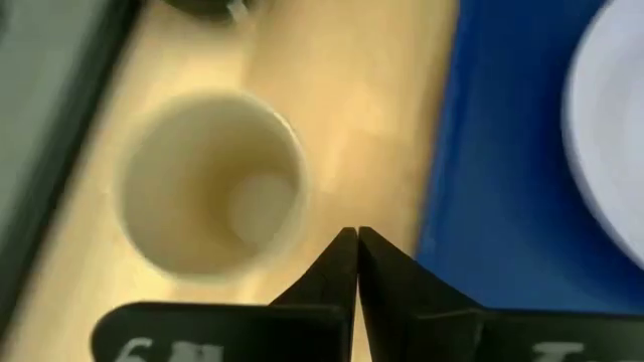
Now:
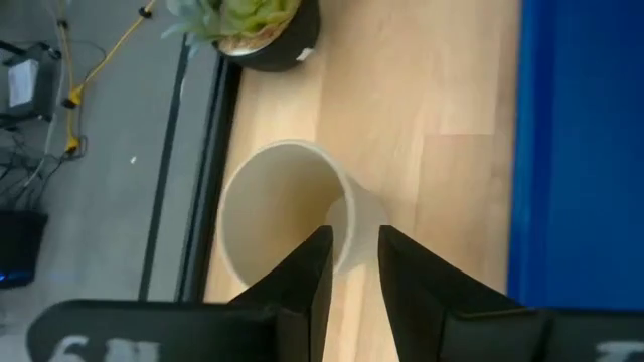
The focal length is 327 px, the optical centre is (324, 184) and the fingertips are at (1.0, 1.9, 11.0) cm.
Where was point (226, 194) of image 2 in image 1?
[130, 157]
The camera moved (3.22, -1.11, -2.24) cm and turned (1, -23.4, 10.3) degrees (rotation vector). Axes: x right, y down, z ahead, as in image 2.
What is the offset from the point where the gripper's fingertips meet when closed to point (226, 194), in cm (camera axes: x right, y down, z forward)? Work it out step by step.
Same point in image 1: (130, 157)
Lens distortion: small
Corrected for the turn = (130, 157) rotated by (-1, 23.4, -10.3) degrees = (281, 185)
Disparity in x = 281 - 226 = 55 px
Pixels from centre = 281 - 324 = -43 px
Depth = (focal length × move right - pixels from centre × move ahead) / disparity = (327 × 3.22 - (-43) × (-2.24)) / 55 = (1052.94 - 96.32) / 55 = 956.62 / 55 = 17.4 cm
Right of the camera = (x - centre x) × depth / focal length = (226 - 324) × 17.4 / 327 = -5.2 cm
Down from the camera = (y - centre y) × depth / focal length = (194 - 184) × 17.4 / 327 = 0.5 cm
Offset = (right, down, depth) - fingertips = (-5.2, 0.5, 17.4) - (1.0, 1.9, 11.0) = (-6.2, -1.4, 6.4) cm
If I closed now, would that point be between the fingertips? no
